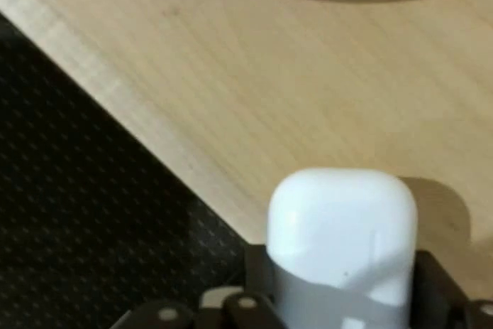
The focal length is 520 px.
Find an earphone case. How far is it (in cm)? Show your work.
Position in the image: (341, 225)
Edge pixels: (270, 261), (412, 270)
Span in the image = sqrt((412 - 270)^2 + (270 - 261)^2) = 142 px
Actual span: about 4.1 cm
Distance from the camera = focal length * actual span / span in the image = 520 * 4.1 / 142 = 15.0 cm
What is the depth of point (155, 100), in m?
0.181
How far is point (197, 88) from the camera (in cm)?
18.0
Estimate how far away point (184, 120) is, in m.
0.183
